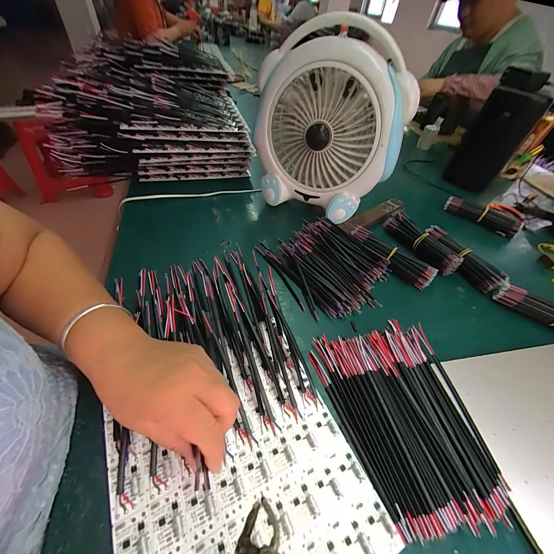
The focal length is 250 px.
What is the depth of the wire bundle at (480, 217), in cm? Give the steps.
Edge pixels: (448, 198), (520, 229)
Actual size ≈ 16.9 cm
Apparent size = √((520 - 448)² + (229 - 198)²) = 78 px
Distance = focal length × actual size / apparent size = 250 × 16.9 / 78 = 54.2 cm
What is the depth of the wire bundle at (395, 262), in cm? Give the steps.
Edge pixels: (351, 233), (433, 280)
Actual size ≈ 15.9 cm
Apparent size = √((433 - 351)² + (280 - 233)²) = 95 px
Distance = focal length × actual size / apparent size = 250 × 15.9 / 95 = 41.8 cm
